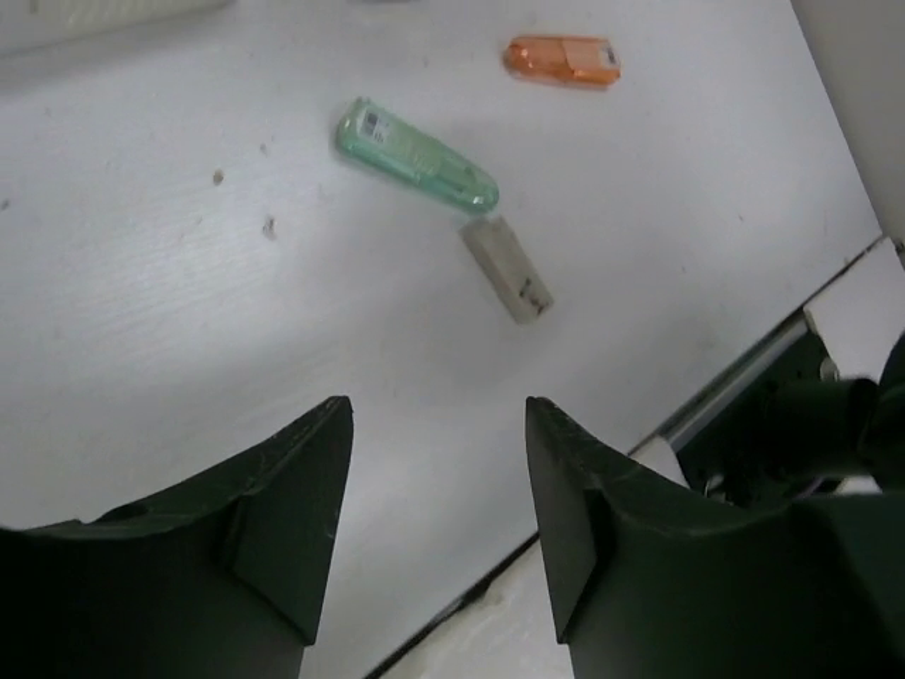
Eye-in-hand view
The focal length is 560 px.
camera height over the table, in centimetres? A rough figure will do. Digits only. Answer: 23
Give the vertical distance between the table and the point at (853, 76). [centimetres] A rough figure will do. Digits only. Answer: 2
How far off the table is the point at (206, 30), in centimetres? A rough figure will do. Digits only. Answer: 0
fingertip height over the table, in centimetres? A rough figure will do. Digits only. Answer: 9
